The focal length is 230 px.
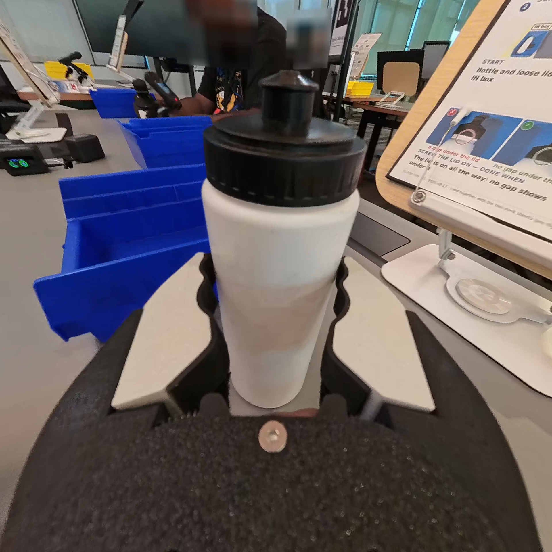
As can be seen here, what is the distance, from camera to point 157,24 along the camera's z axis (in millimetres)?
2577

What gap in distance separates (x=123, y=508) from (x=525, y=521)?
71mm

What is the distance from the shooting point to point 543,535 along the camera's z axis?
0.16 m

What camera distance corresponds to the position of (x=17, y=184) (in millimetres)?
530

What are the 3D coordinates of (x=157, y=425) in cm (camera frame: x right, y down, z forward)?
(-2.8, 3.6, 5.6)

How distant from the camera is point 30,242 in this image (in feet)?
1.18

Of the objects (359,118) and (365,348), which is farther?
(359,118)

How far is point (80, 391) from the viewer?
0.06m

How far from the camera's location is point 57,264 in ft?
1.07

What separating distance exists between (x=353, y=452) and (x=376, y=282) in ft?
0.23

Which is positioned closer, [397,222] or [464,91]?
[464,91]

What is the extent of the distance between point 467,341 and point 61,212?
675 mm

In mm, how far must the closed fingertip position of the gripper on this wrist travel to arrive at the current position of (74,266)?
243

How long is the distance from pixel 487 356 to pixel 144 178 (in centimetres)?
49.0

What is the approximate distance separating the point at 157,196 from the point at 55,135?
0.89 m

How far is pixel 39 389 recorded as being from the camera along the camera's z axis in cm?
20.4

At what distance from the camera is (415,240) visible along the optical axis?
42.6cm

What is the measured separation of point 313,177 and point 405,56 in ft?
9.09

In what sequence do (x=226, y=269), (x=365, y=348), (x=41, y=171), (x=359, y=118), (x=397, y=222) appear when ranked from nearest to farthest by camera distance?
1. (x=365, y=348)
2. (x=226, y=269)
3. (x=397, y=222)
4. (x=41, y=171)
5. (x=359, y=118)

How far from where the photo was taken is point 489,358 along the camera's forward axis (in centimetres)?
25.3

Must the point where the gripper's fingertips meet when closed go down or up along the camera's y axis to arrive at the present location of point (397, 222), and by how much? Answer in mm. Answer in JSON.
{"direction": "up", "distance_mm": 99}

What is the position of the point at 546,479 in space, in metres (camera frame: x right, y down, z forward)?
(0.208, 0.156, 0.178)

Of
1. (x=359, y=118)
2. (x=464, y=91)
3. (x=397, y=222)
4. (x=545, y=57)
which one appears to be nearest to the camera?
(x=545, y=57)

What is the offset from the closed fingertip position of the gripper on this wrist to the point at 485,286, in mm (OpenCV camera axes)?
(294, 25, 181)

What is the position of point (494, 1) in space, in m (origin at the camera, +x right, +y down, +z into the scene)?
(0.206, -0.260, 0.219)

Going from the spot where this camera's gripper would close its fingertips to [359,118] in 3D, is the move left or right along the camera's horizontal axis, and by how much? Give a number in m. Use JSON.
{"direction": "right", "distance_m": 1.319}

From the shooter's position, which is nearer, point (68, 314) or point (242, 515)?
point (242, 515)
